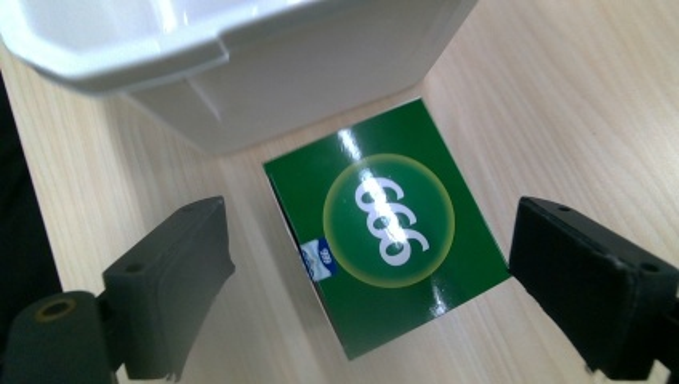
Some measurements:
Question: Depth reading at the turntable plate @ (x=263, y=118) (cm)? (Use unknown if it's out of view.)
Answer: unknown

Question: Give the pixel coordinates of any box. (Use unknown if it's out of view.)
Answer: (x=386, y=221)

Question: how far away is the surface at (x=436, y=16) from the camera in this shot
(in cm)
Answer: 14.4 centimetres

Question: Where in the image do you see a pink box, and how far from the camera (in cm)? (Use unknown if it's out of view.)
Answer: unknown

